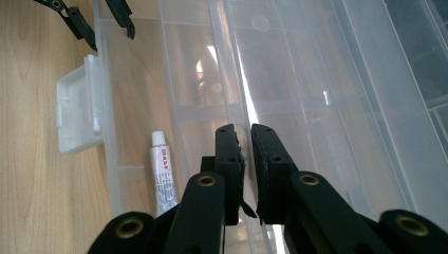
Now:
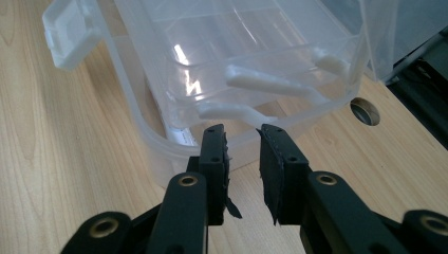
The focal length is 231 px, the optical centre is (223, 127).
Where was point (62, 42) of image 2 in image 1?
[71, 121]
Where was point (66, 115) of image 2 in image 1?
[65, 172]
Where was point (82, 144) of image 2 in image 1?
[76, 206]
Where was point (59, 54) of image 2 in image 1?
[67, 133]
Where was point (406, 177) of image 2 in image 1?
out of view
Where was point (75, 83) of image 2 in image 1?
hidden
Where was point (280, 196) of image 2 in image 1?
on the gripper
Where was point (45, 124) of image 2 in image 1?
[45, 179]
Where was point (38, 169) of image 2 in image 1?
[30, 230]
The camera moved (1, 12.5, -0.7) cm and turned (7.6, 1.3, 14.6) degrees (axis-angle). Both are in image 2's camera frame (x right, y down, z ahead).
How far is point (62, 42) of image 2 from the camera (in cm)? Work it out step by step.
Match in image 1: (71, 121)
Lens distortion: small
With the camera's turn undone = (71, 121) rotated by (-7.6, -1.3, -14.6) degrees = (68, 192)
Parallax in y = 192 - 42 = 150 px
Pixels from centre = 192 - 127 = 65 px
Depth = (focal length · move down - pixels from centre · move ahead) / parallax = (231 · 12.5 - 65 · (-0.7)) / 150 = (2887.5 - (-45.5)) / 150 = 2933 / 150 = 19.6 cm
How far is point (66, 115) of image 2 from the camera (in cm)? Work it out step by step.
Match in image 1: (65, 172)
Lens distortion: small
With the camera's turn undone = (65, 172) rotated by (-7.6, -1.3, -14.6) degrees = (71, 248)
Parallax in y = 248 - 115 = 133 px
Pixels from centre = 248 - 127 = 121 px
Depth = (focal length · move down - pixels from centre · move ahead) / parallax = (231 · 12.5 - 121 · (-0.7)) / 133 = (2887.5 - (-84.7)) / 133 = 2972.2 / 133 = 22.3 cm
